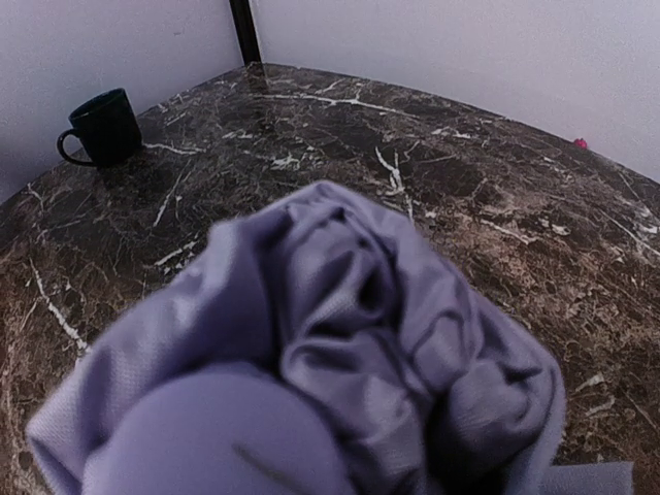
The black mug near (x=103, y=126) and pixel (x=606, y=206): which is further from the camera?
The black mug near (x=103, y=126)

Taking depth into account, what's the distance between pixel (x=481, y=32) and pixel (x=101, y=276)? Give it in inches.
19.8 in

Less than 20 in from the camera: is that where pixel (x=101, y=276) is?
Yes

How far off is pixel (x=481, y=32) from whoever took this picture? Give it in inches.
14.1 in

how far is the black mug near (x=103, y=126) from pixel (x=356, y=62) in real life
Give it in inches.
15.9 in

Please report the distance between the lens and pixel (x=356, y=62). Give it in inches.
21.0 in

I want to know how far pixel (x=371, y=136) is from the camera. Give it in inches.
14.4 in

